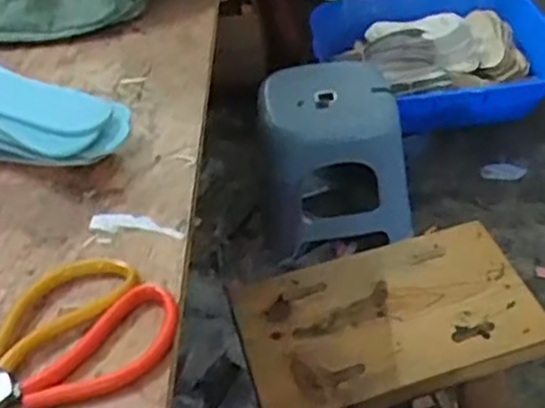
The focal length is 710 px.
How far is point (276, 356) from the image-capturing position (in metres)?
0.74

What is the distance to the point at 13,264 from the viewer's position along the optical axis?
518mm

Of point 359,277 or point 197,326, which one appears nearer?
point 359,277

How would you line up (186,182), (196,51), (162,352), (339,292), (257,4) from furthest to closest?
(257,4) > (339,292) > (196,51) > (186,182) > (162,352)

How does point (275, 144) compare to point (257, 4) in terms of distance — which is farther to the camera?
point (257, 4)

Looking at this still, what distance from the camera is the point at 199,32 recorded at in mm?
739

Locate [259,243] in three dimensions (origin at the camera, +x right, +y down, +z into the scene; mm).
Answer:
(-26, 83, 1501)

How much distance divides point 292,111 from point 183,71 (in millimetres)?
658

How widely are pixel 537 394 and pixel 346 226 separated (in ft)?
1.56

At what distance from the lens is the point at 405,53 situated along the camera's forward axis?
1.68m

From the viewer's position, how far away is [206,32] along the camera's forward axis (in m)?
0.74

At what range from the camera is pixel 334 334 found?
768 millimetres

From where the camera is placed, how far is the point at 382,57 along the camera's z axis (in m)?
1.70

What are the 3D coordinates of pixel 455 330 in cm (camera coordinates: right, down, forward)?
(19.7, 13.7, 75.1)

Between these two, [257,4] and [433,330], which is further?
[257,4]

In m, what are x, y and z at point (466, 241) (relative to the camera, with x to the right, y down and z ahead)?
(0.234, 0.046, 0.840)

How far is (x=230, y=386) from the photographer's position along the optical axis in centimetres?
123.7

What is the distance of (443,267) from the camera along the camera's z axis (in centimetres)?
81.4

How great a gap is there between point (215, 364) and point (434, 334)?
587mm

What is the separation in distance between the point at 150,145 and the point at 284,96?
2.579 ft

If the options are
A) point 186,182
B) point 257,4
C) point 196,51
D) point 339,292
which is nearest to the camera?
point 186,182

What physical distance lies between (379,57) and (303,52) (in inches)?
8.29

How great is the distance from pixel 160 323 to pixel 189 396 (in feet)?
2.53
